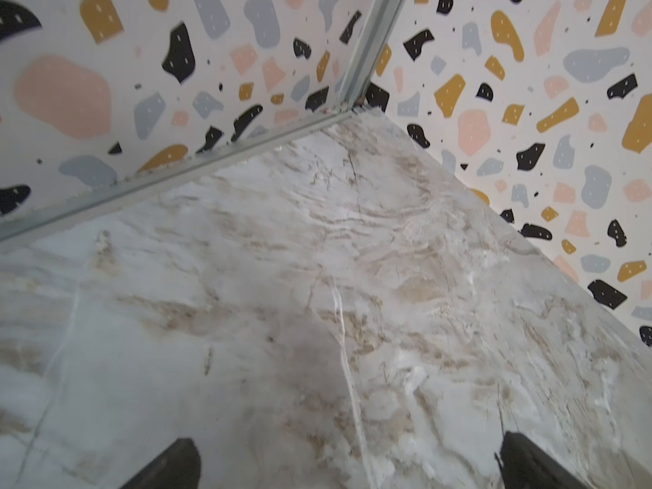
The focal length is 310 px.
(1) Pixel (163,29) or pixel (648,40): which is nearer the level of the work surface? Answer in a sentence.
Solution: The one that's lower is pixel (163,29).
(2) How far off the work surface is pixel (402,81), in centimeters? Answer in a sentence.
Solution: Measured up from the work surface, pixel (402,81) is at 4.0 cm.
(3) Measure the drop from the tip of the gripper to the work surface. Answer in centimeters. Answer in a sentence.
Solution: The fingertips are 10.6 cm off the work surface.
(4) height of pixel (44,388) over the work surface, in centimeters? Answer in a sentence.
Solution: Pixel (44,388) is 0.0 cm above the work surface.
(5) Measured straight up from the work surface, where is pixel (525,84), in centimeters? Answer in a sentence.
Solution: Relative to the work surface, the height of pixel (525,84) is 13.1 cm.
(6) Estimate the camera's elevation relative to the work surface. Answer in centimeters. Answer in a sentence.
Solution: The lens's height over the work surface is 20.3 cm.
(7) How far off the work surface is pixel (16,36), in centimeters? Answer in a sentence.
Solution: Pixel (16,36) is 6.6 cm above the work surface.
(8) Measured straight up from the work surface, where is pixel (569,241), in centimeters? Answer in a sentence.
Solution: Pixel (569,241) is 2.1 cm above the work surface.
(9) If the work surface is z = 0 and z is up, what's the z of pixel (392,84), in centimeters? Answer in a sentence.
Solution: Pixel (392,84) is 2.7 cm above the work surface.
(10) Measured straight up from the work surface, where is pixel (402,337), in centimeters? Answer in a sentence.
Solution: Measured up from the work surface, pixel (402,337) is at 0.0 cm.
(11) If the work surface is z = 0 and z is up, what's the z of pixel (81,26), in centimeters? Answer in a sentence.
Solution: Pixel (81,26) is 7.1 cm above the work surface.
